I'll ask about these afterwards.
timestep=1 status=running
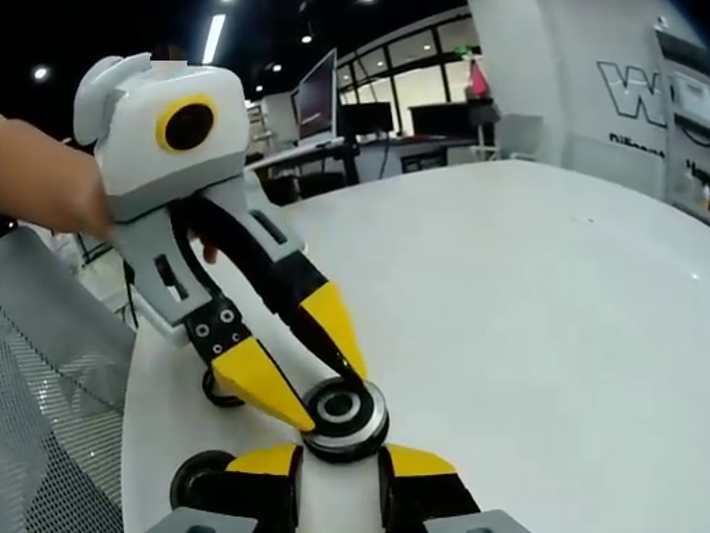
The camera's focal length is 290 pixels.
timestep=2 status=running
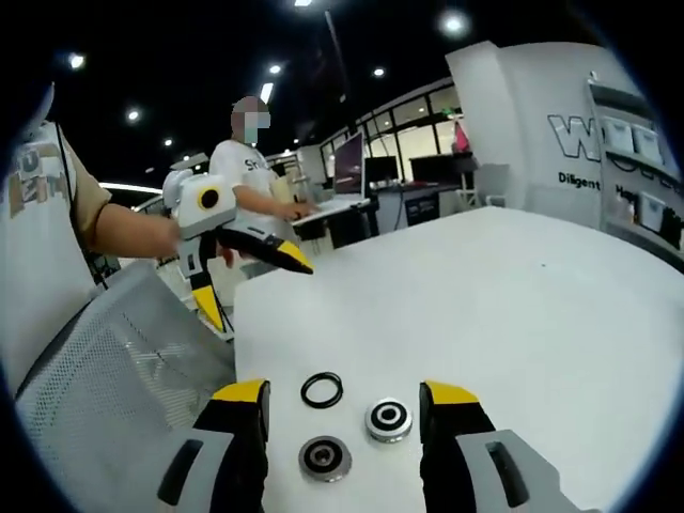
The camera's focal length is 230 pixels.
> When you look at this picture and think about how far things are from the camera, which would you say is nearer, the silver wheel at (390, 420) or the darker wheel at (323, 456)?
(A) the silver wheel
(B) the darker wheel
(B) the darker wheel
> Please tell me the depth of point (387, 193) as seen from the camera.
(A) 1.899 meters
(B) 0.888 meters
(A) 1.899 meters
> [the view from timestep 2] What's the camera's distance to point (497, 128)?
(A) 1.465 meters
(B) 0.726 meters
(A) 1.465 meters
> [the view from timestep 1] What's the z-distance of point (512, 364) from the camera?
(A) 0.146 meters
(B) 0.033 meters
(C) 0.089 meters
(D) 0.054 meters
(A) 0.146 meters
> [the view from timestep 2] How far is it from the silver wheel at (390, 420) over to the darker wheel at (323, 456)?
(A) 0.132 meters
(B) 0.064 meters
(B) 0.064 meters
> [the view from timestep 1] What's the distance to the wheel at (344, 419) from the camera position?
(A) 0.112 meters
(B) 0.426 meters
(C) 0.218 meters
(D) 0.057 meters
(A) 0.112 meters
